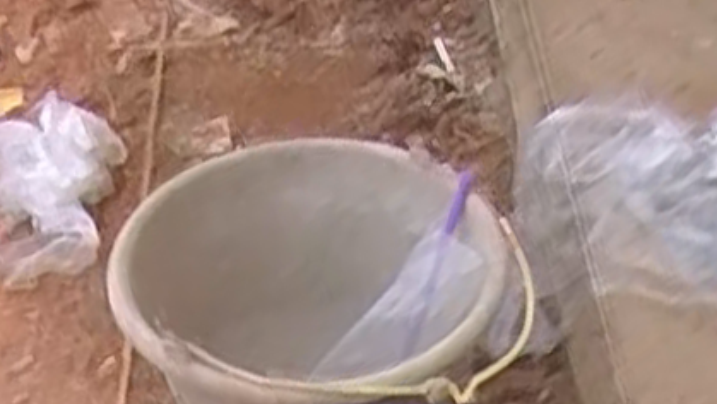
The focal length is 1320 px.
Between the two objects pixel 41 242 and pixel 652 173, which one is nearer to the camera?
pixel 652 173

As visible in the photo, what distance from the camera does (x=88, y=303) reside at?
3.971ft

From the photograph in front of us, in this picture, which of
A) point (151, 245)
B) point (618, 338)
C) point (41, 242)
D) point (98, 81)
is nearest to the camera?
point (618, 338)

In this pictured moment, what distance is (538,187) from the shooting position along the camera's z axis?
3.741 ft

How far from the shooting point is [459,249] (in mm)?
998

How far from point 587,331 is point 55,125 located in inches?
22.43

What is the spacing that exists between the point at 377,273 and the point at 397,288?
0.397 feet

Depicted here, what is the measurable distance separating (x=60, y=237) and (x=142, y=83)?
29.3 cm

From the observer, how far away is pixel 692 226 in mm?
1002

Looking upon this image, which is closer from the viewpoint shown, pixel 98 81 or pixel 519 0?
pixel 519 0

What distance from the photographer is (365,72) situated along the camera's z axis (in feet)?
5.037

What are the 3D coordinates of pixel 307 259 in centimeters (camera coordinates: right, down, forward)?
(-4.3, 4.8, 110.4)

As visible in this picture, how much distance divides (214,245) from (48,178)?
262 mm

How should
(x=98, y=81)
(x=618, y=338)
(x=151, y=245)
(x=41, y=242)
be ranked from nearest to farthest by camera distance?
(x=618, y=338), (x=151, y=245), (x=41, y=242), (x=98, y=81)

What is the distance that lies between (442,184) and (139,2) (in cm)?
73.0

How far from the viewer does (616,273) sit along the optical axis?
0.986 m

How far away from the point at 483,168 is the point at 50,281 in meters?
0.459

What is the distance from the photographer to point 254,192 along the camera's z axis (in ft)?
3.530

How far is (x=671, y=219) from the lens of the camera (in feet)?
3.298

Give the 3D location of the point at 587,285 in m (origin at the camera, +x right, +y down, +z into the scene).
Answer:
(0.178, 0.064, 1.010)

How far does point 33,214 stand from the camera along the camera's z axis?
127.3cm

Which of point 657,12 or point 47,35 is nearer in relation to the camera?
point 657,12

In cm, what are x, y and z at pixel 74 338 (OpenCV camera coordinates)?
(-25.3, 12.2, 118.9)
